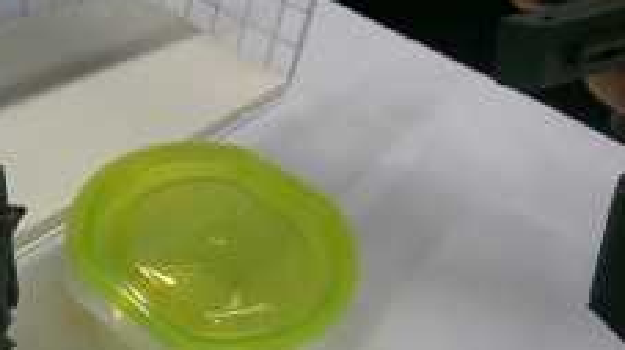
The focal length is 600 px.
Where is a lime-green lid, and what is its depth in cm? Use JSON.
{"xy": [213, 246], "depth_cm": 22.0}
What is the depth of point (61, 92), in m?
0.345
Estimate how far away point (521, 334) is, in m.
0.303
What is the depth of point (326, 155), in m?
0.387
